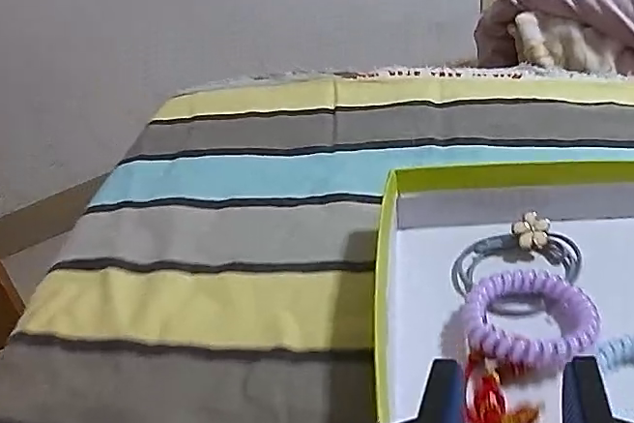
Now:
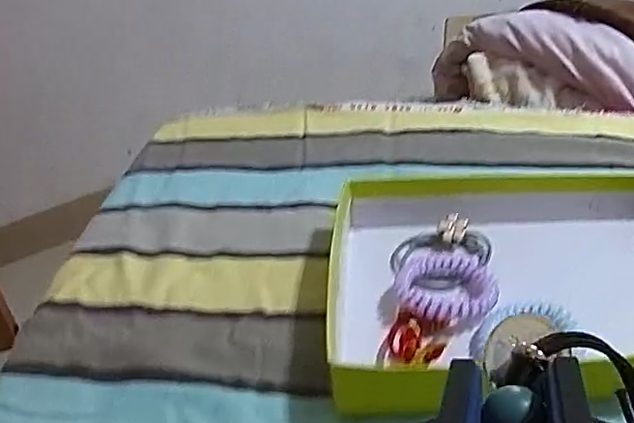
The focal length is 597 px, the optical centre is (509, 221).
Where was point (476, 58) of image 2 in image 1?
[525, 18]
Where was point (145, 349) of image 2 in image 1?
[136, 406]
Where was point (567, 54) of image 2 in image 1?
[629, 14]
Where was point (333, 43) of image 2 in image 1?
[363, 7]
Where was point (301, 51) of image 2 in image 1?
[328, 17]
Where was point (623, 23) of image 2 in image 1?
out of view
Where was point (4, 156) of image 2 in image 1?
[14, 139]
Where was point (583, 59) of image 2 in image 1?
out of view
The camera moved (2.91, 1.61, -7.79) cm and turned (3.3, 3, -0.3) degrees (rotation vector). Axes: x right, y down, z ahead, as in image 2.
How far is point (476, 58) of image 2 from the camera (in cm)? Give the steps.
Same point in image 1: (525, 18)
Lens distortion: too large to triangulate
Depth ≈ 79.7 cm
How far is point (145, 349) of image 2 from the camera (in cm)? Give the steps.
Same point in image 1: (136, 406)
Lens distortion: too large to triangulate
Depth ≈ 25.4 cm
